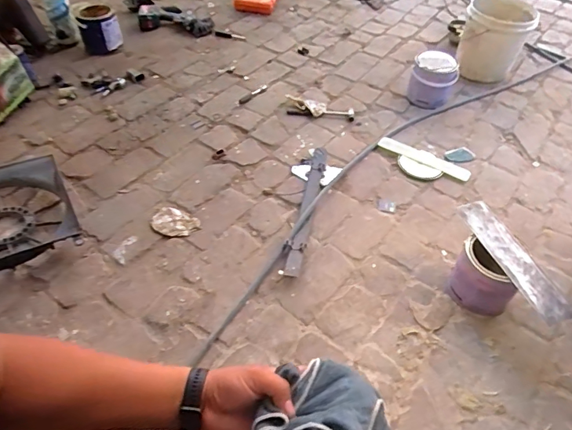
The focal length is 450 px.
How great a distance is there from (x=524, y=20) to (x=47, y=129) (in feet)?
5.85

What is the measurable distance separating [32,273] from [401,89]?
145.5 cm

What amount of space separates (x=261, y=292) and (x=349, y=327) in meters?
0.23

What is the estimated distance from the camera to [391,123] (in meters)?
1.65

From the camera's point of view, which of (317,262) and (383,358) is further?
(317,262)

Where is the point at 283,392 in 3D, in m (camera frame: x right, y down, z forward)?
(-0.003, 0.196, 0.498)

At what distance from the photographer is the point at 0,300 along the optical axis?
110.7 centimetres

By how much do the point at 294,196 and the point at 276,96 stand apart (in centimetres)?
51.6

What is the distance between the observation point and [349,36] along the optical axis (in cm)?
204.2

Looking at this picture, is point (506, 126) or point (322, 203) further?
point (506, 126)

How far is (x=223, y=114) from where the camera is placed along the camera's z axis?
1624mm

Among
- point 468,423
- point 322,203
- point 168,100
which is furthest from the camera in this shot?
point 168,100

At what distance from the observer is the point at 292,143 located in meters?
1.53

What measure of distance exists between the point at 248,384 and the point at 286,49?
5.781 feet

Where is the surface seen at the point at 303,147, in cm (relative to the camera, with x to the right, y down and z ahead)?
(6.0, -22.7, 151.3)

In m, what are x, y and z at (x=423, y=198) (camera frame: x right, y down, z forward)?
(0.427, -0.050, 1.409)

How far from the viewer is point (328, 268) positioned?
1.19 m

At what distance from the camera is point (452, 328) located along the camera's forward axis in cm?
110.4

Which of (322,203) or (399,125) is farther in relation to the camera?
(399,125)

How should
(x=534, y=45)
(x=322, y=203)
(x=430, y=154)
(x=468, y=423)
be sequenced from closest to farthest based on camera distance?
(x=468, y=423), (x=322, y=203), (x=430, y=154), (x=534, y=45)

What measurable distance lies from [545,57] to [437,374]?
1.66 metres

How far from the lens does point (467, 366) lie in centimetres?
104.3

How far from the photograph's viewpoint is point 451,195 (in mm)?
1415
